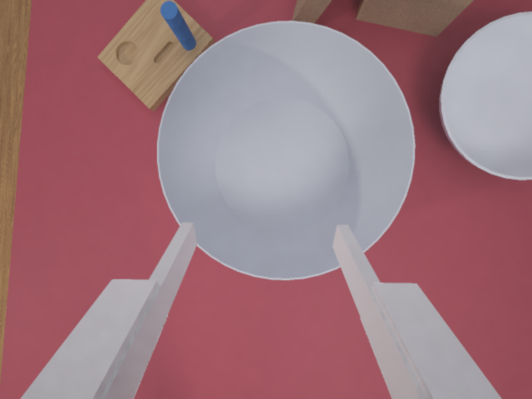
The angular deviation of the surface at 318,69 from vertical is 15 deg.
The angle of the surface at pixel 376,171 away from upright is 18 deg.
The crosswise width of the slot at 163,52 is 0.4 inches.
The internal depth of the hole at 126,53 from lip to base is 0.2 inches.
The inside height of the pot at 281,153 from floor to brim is 3.7 inches.
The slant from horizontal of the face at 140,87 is 0 deg.
